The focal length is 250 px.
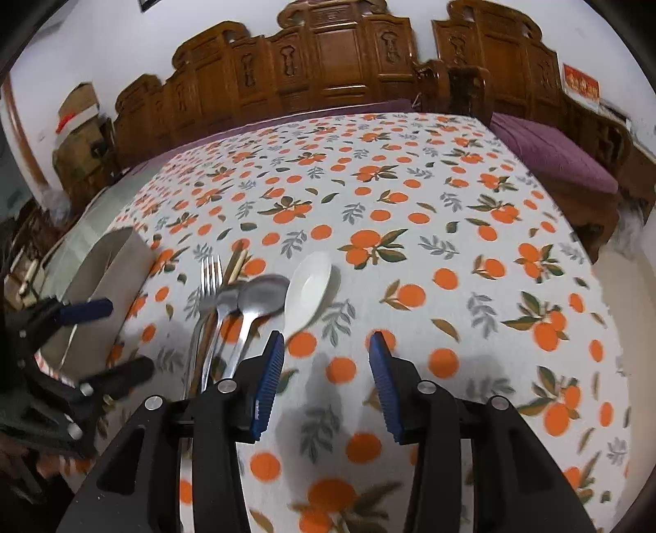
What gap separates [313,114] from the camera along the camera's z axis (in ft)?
3.059

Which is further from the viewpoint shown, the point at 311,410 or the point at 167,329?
the point at 167,329

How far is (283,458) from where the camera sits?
0.406 feet

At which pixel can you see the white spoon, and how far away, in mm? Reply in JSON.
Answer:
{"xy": [308, 287], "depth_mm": 192}

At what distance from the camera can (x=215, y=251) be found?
0.260 meters

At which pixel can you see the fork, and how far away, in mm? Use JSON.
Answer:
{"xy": [209, 271], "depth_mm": 241}

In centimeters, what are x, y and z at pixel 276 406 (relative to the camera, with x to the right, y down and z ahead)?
(-3.3, 8.5, 14.8)

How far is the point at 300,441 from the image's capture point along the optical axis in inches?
5.13

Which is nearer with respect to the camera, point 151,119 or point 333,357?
point 333,357

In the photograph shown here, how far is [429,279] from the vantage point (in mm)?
189

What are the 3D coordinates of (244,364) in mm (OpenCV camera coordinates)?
(-32, 35, 92)

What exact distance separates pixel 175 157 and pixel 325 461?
0.830 meters

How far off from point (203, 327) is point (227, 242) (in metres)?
0.111

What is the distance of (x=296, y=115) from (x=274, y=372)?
1.183m

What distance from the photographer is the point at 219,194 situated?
0.351m

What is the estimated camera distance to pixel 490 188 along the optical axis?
9.90 inches

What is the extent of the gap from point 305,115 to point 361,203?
942 millimetres

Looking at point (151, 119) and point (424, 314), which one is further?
point (151, 119)

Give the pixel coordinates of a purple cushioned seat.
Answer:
(550, 156)

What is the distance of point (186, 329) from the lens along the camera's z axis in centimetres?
20.0
